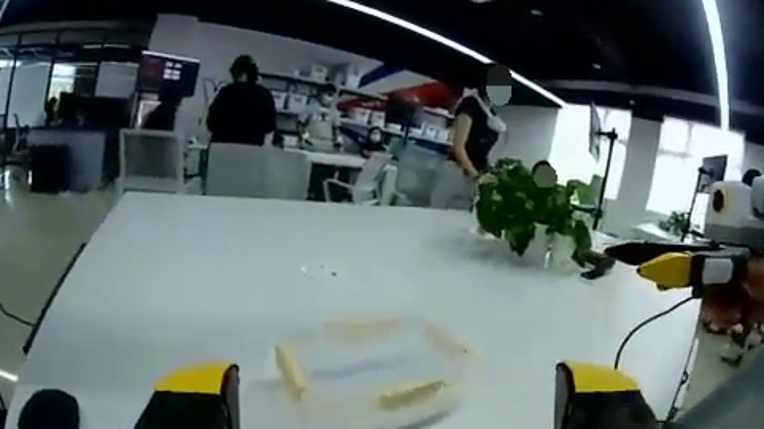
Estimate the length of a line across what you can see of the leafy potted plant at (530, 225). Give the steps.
Actual span ≈ 21.5 cm
Edges: (520, 254), (546, 182)
Apparent span = √((546 - 520)² + (254 - 182)²) = 77 px
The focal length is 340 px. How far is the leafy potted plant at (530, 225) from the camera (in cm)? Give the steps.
Depth = focal length · actual span / apparent span = 340 · 21.5 / 77 = 94.9 cm
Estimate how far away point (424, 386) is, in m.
0.26
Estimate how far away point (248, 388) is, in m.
0.28
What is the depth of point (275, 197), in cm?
149.9
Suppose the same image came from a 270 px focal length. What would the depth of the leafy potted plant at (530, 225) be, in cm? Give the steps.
Depth = focal length · actual span / apparent span = 270 · 21.5 / 77 = 75.4 cm
